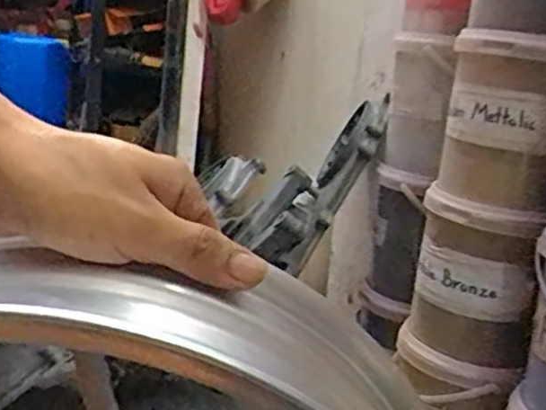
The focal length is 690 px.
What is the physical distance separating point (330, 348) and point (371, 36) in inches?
32.85

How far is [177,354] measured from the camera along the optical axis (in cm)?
24.5

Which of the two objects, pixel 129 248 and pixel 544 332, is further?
pixel 544 332

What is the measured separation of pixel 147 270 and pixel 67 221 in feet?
0.14

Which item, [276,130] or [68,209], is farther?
[276,130]

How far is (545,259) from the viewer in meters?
0.61

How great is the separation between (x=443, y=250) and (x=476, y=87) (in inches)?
6.87

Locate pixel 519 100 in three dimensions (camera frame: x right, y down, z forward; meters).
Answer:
(0.239, -0.101, 0.669)

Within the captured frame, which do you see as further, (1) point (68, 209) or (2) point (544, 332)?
(2) point (544, 332)

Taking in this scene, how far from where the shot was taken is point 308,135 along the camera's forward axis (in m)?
1.46

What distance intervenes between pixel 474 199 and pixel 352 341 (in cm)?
45.1

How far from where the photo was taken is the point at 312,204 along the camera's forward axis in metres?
0.94

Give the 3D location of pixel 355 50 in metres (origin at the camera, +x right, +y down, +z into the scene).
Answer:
(0.140, -0.262, 1.179)

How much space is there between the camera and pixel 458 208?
2.332 feet

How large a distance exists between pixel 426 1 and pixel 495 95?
8.04 inches

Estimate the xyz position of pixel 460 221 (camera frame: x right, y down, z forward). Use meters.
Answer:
(0.192, 0.017, 0.709)

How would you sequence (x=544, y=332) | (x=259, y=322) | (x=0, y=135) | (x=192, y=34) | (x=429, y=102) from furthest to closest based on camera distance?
1. (x=192, y=34)
2. (x=429, y=102)
3. (x=544, y=332)
4. (x=259, y=322)
5. (x=0, y=135)

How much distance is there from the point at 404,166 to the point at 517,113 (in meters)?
0.21

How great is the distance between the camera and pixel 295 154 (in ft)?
5.08

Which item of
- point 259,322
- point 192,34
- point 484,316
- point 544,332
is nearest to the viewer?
point 259,322

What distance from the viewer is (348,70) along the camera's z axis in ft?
4.01

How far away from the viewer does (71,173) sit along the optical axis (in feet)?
0.93

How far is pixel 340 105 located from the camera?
1.27 m
